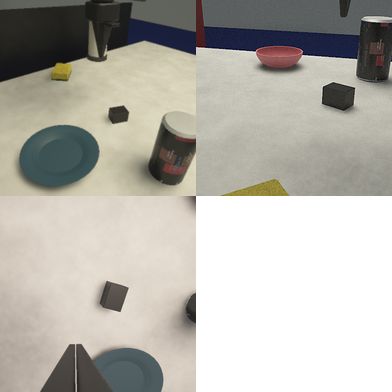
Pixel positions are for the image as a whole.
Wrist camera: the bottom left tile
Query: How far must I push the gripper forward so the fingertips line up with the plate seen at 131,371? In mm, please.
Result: 141 mm
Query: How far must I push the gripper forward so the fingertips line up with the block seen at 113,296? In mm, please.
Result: 118 mm
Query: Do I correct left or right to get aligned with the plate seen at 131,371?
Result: Right
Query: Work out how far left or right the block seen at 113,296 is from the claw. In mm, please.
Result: 62 mm to the right
